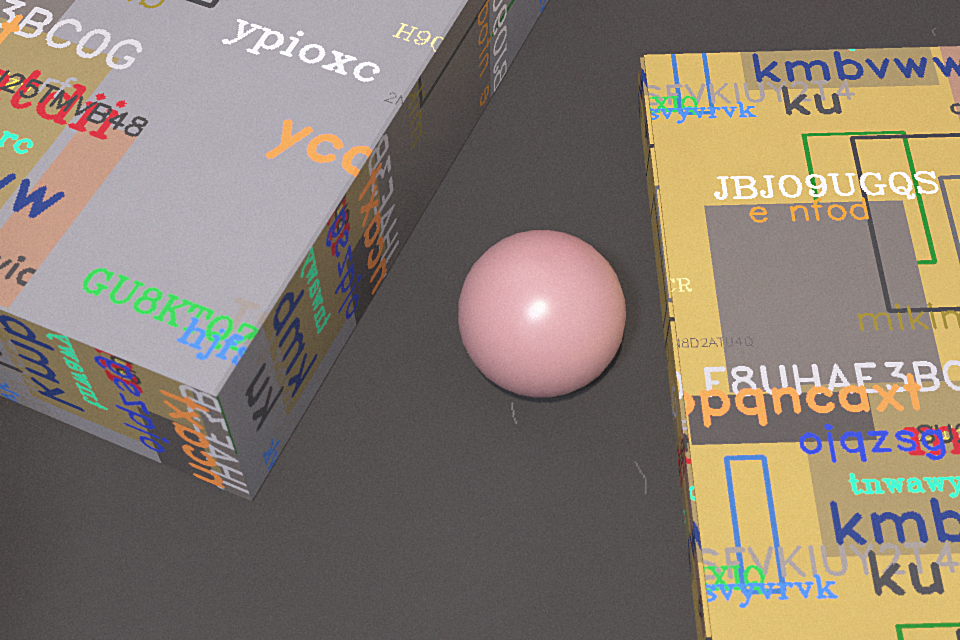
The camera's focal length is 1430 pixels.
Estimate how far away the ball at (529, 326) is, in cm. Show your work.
Physical span ≈ 3.8 cm
Opposite edges: (483, 373), (600, 255)
Span in the image = sqrt((600 - 483)^2 + (373 - 255)^2) = 166 px
Distance = focal length * physical span / span in the image = 1430 * 3.8 / 166 = 32.7 cm
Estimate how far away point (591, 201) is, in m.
0.382
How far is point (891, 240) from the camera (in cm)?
35.7
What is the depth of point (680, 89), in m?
0.386
